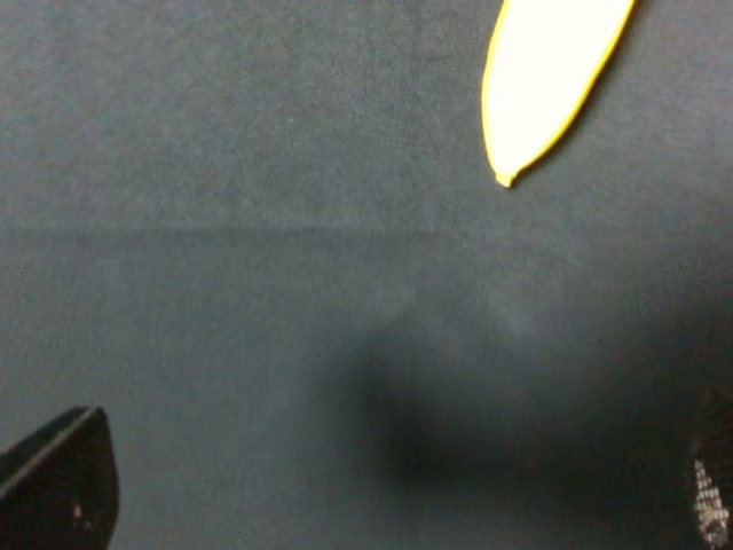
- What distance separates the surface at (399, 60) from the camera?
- 8.7 inches
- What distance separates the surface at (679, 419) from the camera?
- 9.2 inches
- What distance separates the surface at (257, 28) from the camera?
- 8.7 inches
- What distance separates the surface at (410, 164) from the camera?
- 8.9 inches
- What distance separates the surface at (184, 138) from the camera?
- 8.9 inches
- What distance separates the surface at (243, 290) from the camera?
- 9.2 inches
